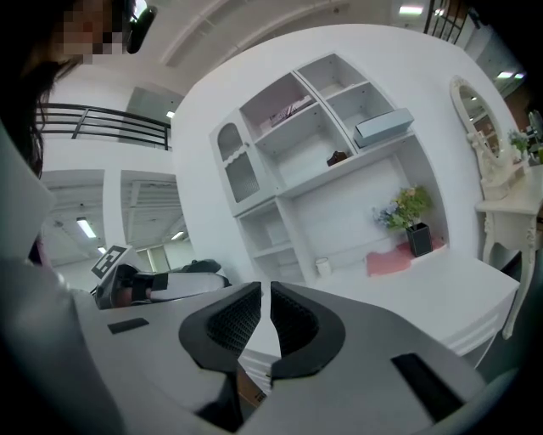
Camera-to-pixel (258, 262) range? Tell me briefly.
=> Approximately 761 mm.
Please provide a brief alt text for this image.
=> Tilted gripper view of white indoor furniture
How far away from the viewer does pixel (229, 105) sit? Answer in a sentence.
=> It's 1028 mm away.
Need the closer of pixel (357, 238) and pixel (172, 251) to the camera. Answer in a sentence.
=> It's pixel (357, 238).
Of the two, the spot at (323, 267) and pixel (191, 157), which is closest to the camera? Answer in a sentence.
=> Pretty sure it's the spot at (323, 267).
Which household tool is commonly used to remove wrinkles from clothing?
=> A clothes iron
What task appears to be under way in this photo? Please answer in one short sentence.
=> A gripper appears to be positioned near a white desk and shelving unit, possibly to handle an item there, although it holds nothing clearly visible.
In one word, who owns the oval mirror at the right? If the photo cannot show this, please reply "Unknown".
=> Unknown
